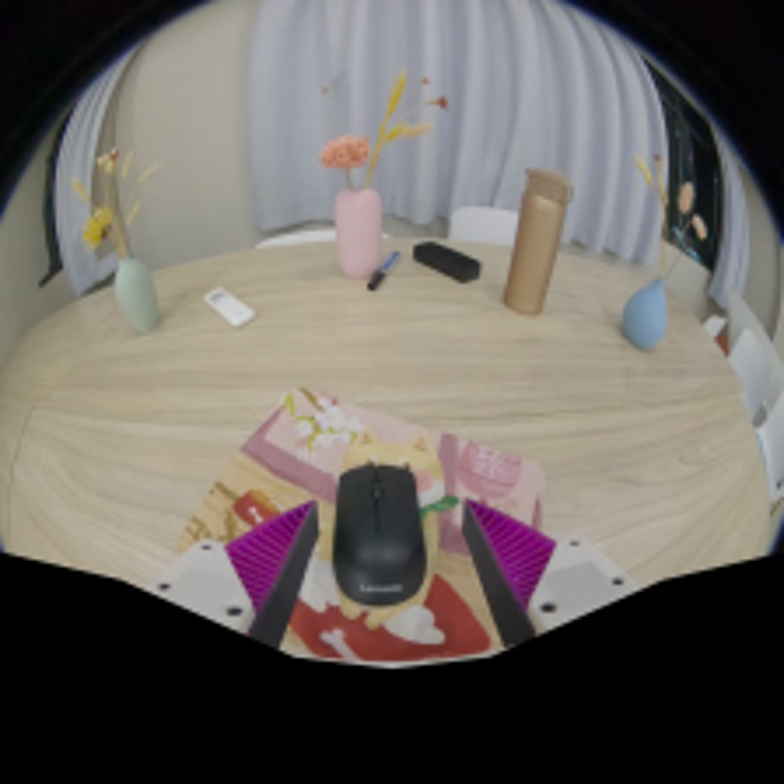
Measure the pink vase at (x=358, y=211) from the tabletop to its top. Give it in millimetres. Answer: ~139mm.
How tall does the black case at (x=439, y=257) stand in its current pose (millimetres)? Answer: ~31mm.
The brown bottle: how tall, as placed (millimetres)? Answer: ~208mm.
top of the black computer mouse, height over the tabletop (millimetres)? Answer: ~45mm.
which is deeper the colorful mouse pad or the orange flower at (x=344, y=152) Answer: The orange flower.
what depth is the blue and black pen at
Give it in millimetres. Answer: ~468mm.
